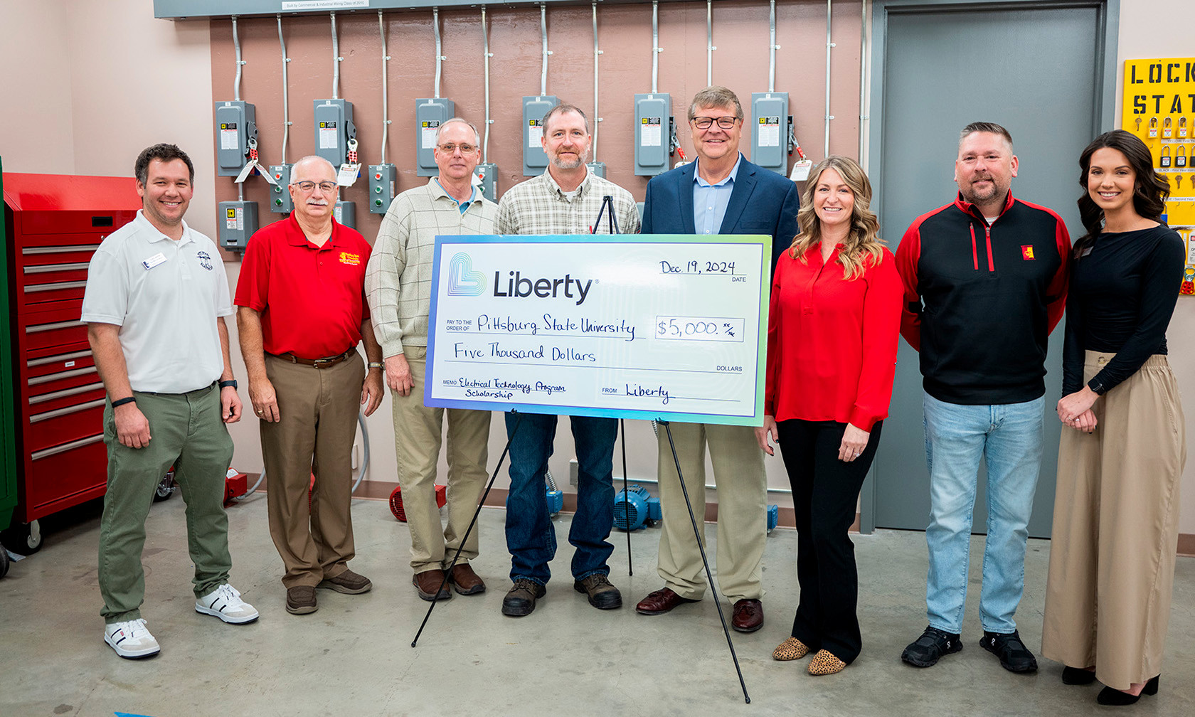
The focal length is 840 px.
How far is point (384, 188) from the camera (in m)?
4.297
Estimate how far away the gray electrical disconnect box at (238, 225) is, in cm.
445.3
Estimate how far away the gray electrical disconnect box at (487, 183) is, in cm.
421.9
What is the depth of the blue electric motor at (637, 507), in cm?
402.0
